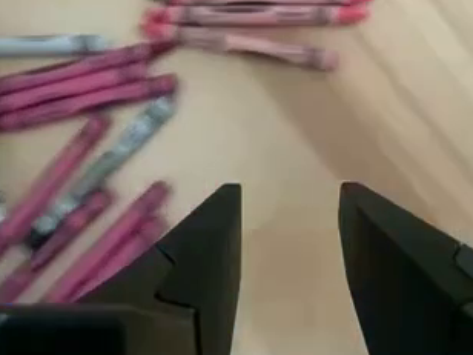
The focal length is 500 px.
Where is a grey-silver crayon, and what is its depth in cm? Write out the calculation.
Pixel: (137, 134)
Edges: (27, 243), (171, 99)
Apparent size = sqrt((171 - 27)**2 + (243 - 99)**2) = 204 px
True size ~ 9.0 cm
Depth = focal length * true size / apparent size = 500 * 9.0 / 204 = 22.1 cm
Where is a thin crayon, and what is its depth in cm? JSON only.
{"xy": [8, 235], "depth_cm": 21.7}
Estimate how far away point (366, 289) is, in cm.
9.0
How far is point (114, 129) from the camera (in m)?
0.228
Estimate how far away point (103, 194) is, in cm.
22.1
